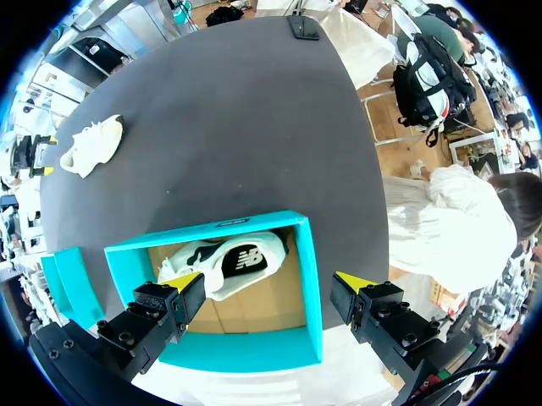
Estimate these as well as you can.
> Along the viewing direction, how far away is the open teal cardboard shoebox seen at column 312, row 279?
Around 9.1 inches.
> Less than 26 inches from the camera: is that where the spot at pixel column 141, row 82 is? Yes or no?
Yes.
> Range to the spot at pixel column 280, row 209?
Around 14.4 inches.
> Compare the spot at pixel column 258, row 352 with the spot at pixel column 400, row 244: which one is closer to the camera?
The spot at pixel column 258, row 352.
> If you measured straight from the open teal cardboard shoebox seen at column 312, row 279 to the spot at pixel column 400, row 244 with a ruler, what would you get?
Around 21.7 inches.
